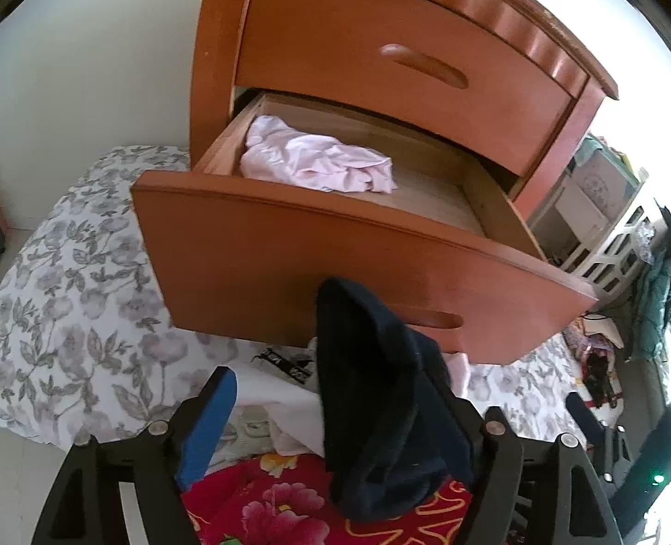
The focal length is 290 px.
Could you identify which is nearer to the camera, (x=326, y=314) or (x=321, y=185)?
(x=326, y=314)

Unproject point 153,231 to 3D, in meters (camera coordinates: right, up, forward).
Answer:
(-0.100, 0.025, 0.133)

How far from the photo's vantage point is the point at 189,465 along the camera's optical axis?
0.201 ft

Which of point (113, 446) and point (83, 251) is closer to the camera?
point (113, 446)

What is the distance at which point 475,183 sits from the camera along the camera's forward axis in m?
0.402

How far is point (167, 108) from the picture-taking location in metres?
0.540

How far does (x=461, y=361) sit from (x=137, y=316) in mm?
402

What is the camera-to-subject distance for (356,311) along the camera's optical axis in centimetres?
15.4

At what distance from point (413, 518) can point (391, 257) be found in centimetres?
16.6

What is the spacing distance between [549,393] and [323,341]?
0.562 meters

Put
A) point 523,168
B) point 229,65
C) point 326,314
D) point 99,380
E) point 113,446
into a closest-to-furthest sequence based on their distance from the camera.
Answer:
point 113,446, point 326,314, point 229,65, point 99,380, point 523,168

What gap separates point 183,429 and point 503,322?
0.238m

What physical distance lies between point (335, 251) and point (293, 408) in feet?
0.353

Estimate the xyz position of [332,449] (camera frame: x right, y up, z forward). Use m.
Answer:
(-0.001, -0.087, 0.122)

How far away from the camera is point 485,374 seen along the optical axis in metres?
0.414

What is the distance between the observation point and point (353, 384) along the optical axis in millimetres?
140

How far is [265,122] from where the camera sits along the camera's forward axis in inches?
11.67

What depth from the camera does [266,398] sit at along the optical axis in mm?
163

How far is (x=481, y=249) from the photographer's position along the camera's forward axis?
151 mm

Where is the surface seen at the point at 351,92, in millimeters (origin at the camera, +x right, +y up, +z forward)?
(18, 187, 250)

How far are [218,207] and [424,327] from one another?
16.9 centimetres

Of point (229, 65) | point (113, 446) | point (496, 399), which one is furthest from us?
point (496, 399)

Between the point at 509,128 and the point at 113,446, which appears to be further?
the point at 509,128
